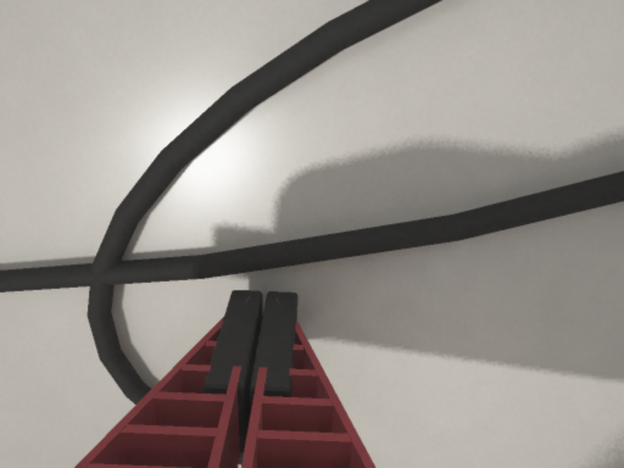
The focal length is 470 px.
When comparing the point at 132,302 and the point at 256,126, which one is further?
the point at 132,302

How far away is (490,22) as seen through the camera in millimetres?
88

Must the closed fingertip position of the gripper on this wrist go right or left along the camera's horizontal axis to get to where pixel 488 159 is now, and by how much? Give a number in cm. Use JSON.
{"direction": "right", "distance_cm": 4.8}

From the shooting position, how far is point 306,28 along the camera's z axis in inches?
3.66

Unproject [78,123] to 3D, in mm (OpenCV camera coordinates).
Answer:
(-53, -25, 107)

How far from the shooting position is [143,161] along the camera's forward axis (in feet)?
0.356

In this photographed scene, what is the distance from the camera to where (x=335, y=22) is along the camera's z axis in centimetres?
8.6

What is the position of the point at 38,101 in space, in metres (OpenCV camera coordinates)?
(-0.062, -0.030, 0.107)

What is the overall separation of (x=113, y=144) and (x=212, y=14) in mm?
37

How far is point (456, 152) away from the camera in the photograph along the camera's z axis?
3.85 inches

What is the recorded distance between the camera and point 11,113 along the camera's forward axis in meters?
0.109

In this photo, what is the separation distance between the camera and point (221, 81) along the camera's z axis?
0.325 ft

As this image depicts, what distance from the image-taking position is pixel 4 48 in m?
0.103

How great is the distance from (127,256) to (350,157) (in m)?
0.062

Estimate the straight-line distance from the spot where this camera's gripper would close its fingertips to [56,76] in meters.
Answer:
0.073

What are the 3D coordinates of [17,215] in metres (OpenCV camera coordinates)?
(-0.075, -0.005, 0.119)

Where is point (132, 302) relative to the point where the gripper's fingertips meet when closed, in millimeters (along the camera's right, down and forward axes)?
(-36, -3, 9)

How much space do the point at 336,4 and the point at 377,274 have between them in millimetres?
59

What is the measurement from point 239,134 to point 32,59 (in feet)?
0.159

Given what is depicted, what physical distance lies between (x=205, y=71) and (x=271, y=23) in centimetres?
1.7

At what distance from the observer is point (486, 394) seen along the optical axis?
0.391 ft

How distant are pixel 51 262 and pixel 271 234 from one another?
0.198 ft

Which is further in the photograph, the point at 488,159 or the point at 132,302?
the point at 132,302
